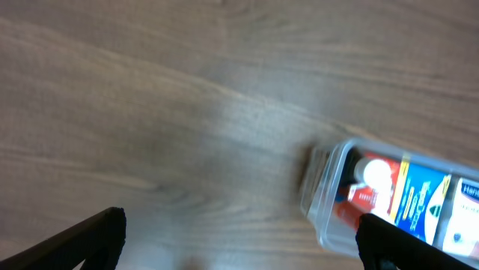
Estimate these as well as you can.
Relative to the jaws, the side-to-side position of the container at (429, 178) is 27.6 cm right.
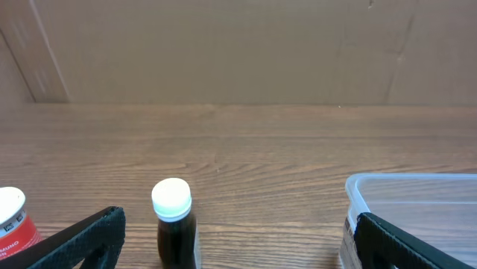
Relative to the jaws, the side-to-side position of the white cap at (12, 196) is 14.1 cm left.
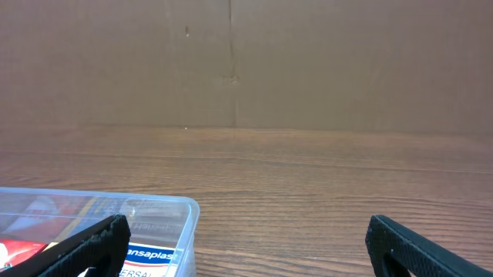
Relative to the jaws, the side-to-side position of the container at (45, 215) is 21.9 cm left.
